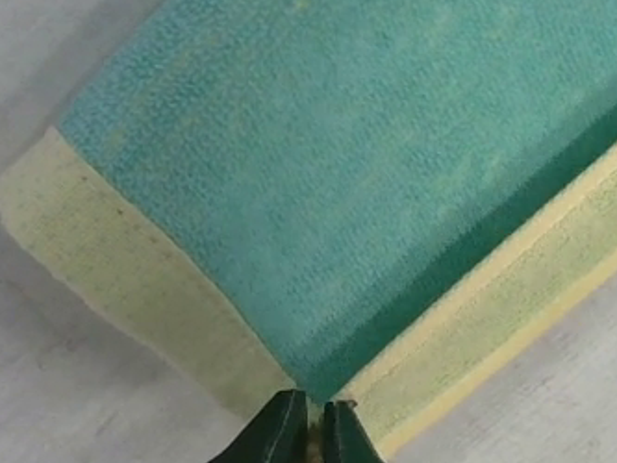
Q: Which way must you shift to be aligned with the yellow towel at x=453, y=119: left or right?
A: Hmm, right.
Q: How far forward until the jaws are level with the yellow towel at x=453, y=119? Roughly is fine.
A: The yellow towel at x=453, y=119 is 5 cm ahead.
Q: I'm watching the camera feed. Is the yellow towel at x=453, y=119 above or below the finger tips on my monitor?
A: In the image, the yellow towel at x=453, y=119 is above the finger tips.
